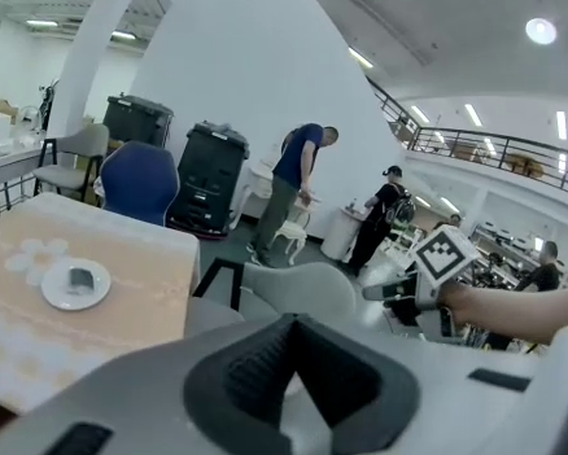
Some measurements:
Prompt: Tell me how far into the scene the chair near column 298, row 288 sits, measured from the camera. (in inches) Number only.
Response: 24.9

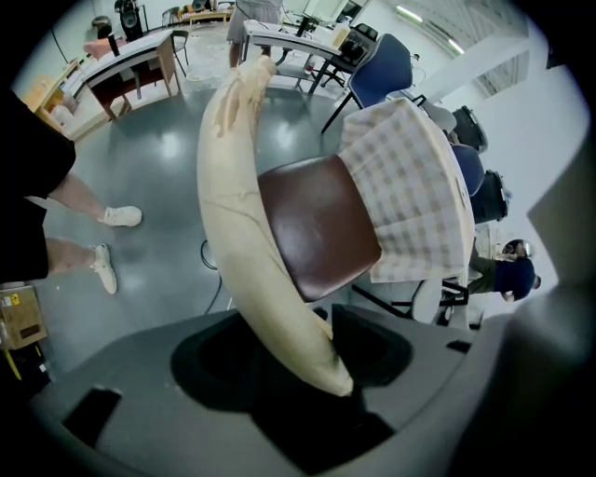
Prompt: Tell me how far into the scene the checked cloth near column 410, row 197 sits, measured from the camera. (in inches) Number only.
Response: 15.6

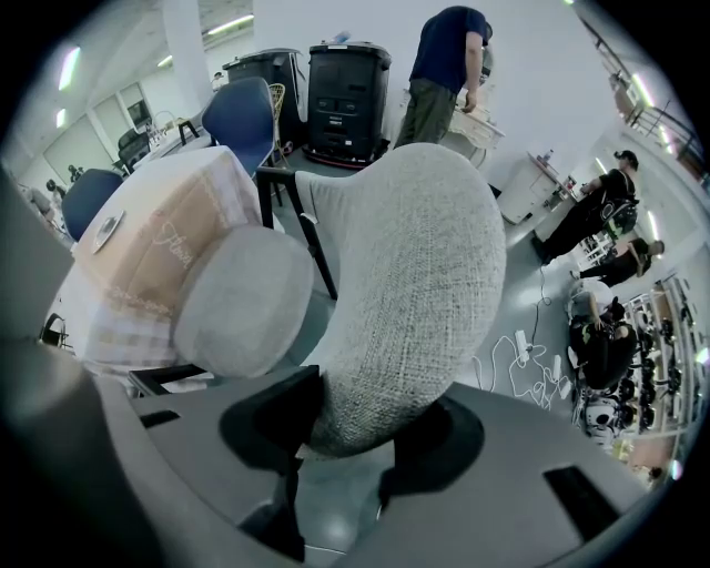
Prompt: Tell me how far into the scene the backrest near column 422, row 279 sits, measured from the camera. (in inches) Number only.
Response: 2.9

